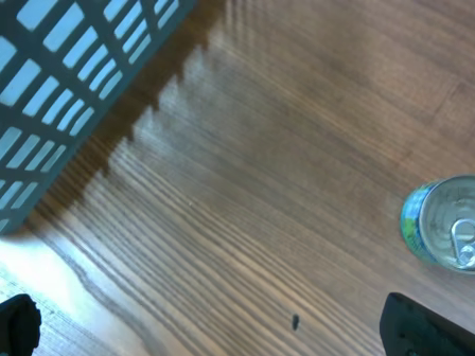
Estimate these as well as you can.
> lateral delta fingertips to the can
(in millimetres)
right: 193 millimeters
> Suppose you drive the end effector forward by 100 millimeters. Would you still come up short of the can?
yes
